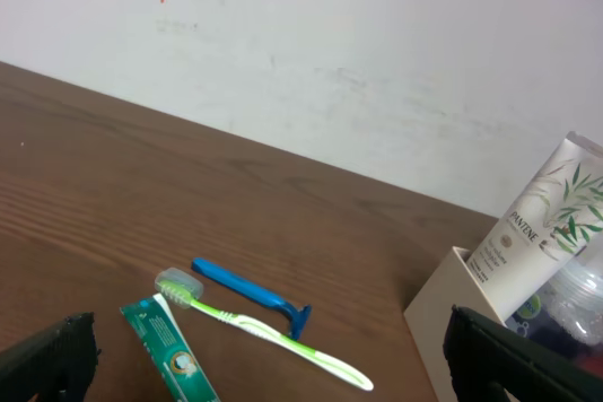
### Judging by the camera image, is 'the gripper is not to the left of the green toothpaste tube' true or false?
true

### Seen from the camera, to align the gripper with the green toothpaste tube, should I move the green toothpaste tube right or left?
right

